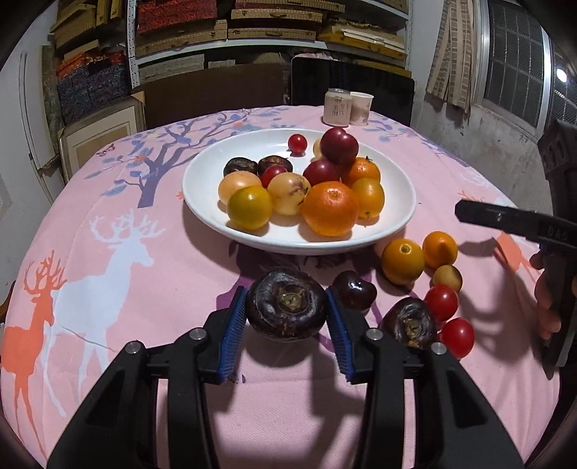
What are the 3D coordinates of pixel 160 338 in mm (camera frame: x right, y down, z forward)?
(-87, 70, 125)

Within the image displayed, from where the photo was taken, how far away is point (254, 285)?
115 millimetres

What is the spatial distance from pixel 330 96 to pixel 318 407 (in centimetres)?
53.9

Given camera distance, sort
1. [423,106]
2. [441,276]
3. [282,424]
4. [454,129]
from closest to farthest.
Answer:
1. [282,424]
2. [441,276]
3. [454,129]
4. [423,106]

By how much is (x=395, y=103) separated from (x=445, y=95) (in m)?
0.411

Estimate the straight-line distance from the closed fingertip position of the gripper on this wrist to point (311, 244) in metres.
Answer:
0.038

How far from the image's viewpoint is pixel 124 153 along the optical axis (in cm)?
36.5

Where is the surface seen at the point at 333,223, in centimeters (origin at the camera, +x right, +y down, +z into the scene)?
(3.7, -1.1, 16.9)

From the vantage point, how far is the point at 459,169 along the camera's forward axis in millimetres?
349

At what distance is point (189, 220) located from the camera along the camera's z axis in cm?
21.6

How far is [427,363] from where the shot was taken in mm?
59

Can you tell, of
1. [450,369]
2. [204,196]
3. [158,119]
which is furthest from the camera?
[158,119]

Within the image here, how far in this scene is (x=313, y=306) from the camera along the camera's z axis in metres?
0.108

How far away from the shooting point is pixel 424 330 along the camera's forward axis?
116mm

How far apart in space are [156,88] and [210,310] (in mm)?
1335

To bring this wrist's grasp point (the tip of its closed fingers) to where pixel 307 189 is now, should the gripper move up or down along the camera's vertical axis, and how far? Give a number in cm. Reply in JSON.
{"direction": "up", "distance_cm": 7.7}

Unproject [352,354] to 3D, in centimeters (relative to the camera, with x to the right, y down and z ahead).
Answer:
(2.4, 4.2, 6.9)

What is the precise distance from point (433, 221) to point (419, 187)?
82 mm

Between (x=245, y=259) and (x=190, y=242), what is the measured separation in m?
0.059

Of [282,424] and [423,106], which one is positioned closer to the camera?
[282,424]

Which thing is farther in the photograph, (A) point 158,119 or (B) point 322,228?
(A) point 158,119

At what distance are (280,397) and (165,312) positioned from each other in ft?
0.328

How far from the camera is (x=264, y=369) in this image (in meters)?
0.120

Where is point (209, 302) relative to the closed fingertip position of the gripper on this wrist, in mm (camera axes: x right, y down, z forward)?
(-55, 13, 21)

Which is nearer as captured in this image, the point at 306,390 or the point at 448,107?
the point at 306,390

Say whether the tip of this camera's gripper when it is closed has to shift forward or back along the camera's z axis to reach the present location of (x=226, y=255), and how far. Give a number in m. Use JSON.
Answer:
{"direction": "forward", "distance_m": 0.054}

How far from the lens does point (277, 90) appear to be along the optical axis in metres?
1.126
